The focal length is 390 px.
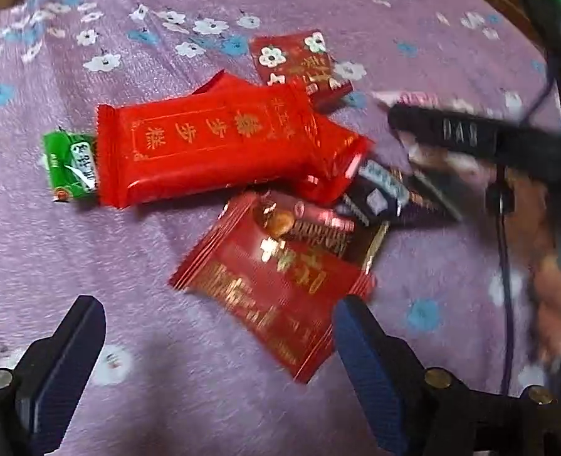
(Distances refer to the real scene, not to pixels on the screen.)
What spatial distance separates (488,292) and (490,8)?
1.422ft

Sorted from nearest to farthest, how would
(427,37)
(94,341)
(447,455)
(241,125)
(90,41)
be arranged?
(447,455) → (94,341) → (241,125) → (90,41) → (427,37)

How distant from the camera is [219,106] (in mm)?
186

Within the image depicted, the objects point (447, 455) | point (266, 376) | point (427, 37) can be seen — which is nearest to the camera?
point (447, 455)

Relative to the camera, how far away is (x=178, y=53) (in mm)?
247

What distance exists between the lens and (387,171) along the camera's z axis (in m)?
0.198

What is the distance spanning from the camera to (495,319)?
0.180m

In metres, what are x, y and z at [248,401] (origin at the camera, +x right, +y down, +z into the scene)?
(-0.011, 0.069, 0.142)

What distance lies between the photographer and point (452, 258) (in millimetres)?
197

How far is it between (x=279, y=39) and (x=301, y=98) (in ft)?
0.276

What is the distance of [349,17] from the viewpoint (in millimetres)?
329

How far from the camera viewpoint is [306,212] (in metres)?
0.179

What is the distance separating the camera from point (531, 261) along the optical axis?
20.5 centimetres

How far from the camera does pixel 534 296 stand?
191mm

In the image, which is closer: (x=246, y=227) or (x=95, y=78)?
(x=246, y=227)

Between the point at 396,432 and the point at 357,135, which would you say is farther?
the point at 357,135

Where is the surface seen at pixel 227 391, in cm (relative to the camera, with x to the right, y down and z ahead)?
(-1.9, 6.5, 14.3)

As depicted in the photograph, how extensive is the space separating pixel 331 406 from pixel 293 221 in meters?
0.082

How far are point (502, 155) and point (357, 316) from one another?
3.40 inches

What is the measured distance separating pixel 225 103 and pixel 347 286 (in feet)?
0.355

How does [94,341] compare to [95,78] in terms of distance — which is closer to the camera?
[94,341]

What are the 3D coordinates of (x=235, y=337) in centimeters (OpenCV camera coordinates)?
(-1.8, 4.6, 15.6)

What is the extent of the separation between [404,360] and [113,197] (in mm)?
135
